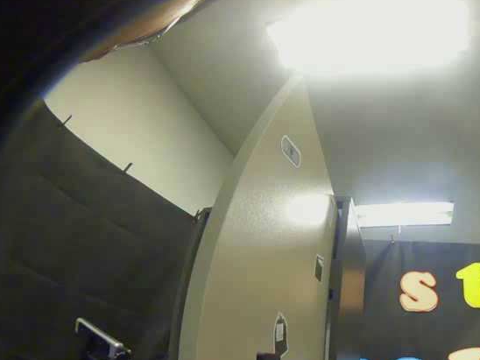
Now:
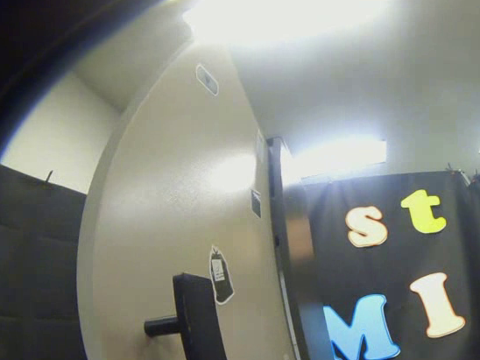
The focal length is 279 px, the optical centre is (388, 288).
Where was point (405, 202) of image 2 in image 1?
[460, 273]
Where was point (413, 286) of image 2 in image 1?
[451, 357]
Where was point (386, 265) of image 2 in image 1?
[430, 332]
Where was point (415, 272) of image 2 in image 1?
[456, 344]
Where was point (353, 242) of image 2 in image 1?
[403, 305]
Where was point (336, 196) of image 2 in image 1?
[395, 257]
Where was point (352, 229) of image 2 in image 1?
[405, 292]
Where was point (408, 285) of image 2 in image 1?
[447, 355]
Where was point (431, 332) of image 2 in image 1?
out of view
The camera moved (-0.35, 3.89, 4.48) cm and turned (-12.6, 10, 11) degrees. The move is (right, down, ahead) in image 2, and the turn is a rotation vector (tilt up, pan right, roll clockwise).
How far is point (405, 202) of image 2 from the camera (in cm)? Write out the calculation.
Same point in image 1: (460, 273)
Lens distortion: too large to triangulate
Estimated depth ≈ 125.8 cm
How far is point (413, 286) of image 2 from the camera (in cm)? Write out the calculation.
Same point in image 1: (451, 357)
Lens distortion: too large to triangulate
Estimated depth ≈ 106.0 cm
